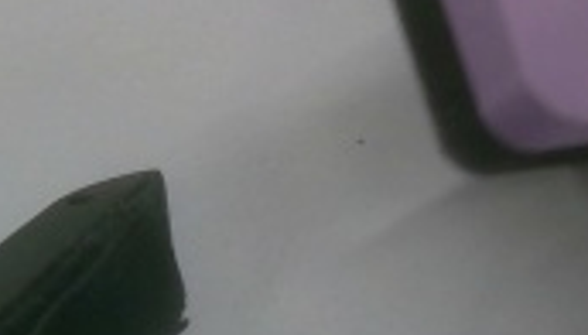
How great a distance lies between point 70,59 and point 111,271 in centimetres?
15.7

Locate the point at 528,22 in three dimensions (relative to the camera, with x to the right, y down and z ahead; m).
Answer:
(0.036, -0.022, 0.110)

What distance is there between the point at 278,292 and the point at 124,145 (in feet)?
0.206

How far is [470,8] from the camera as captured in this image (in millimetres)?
112

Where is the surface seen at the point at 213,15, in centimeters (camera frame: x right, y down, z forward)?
(-2.4, -4.7, 23.6)

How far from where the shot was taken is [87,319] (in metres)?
0.079

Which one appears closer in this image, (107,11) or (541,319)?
(541,319)

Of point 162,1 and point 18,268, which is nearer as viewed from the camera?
point 18,268

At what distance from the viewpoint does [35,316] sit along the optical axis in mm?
72

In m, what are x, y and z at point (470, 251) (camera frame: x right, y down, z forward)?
(0.040, 0.019, 0.164)

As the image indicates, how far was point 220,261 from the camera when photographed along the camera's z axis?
172mm

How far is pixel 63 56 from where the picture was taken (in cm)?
22.9

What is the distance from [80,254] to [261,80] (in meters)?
0.137

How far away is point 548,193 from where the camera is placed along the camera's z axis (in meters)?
0.172

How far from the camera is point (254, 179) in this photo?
0.188 m

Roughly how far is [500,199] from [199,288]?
7.2cm

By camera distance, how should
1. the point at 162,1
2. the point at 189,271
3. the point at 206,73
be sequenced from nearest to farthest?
the point at 189,271 → the point at 206,73 → the point at 162,1

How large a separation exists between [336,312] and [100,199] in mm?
80

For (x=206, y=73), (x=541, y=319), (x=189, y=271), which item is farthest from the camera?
(x=206, y=73)

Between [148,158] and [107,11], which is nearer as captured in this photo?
[148,158]

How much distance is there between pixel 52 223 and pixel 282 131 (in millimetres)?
115

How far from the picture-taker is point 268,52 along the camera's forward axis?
0.724 feet

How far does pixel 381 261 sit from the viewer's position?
0.166 meters
